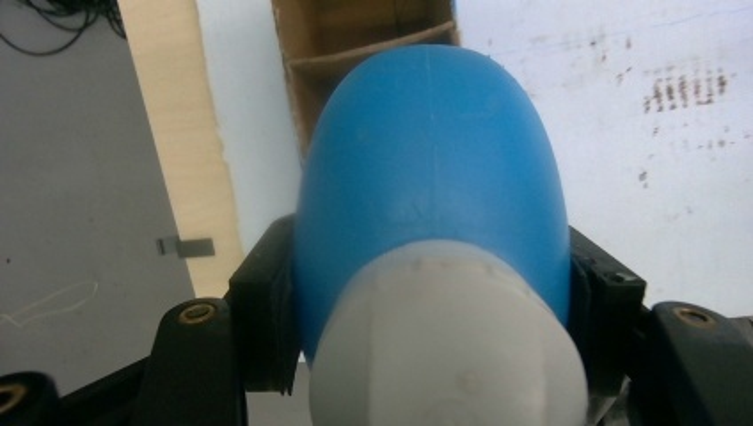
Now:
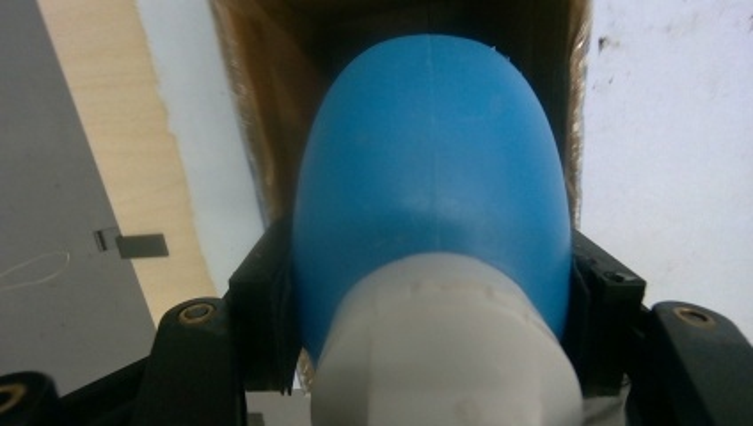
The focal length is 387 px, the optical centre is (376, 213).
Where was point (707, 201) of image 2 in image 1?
[612, 202]
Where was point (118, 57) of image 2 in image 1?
[189, 109]
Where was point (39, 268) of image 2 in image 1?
[68, 297]
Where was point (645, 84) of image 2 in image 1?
[557, 120]
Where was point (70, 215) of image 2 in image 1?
[100, 247]
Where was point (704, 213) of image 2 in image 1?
[611, 211]
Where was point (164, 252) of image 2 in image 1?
[211, 253]
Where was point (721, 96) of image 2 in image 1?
[609, 128]
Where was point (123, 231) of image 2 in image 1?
[181, 237]
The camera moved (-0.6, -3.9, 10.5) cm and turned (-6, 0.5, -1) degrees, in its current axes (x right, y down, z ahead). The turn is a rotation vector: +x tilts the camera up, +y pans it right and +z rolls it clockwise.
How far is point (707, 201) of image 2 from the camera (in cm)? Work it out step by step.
In image 1: (612, 202)
Lens distortion: small
With the camera's turn undone = (612, 202) rotated by (6, -0.5, 1) degrees = (610, 165)
Parallax in x = 610 − 707 = -97 px
Pixels from centre = 610 − 376 = 234 px
Depth = (focal length × move right − pixels from centre × move ahead) / parallax = (387 × (-0.6) − 234 × 10.5) / (-97) = (-232.2 − 2457) / (-97) = -2689.2 / (-97) = 27.7 cm
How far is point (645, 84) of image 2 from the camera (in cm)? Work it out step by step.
In image 1: (557, 120)
Lens distortion: small
With the camera's turn undone = (557, 120) rotated by (6, -0.5, 1) degrees = (560, 80)
Parallax in x = 560 − 645 = -85 px
Pixels from centre = 560 − 376 = 184 px
Depth = (focal length × move right − pixels from centre × move ahead) / parallax = (387 × (-0.6) − 184 × 10.5) / (-85) = (-232.2 − 1932) / (-85) = -2164.2 / (-85) = 25.5 cm
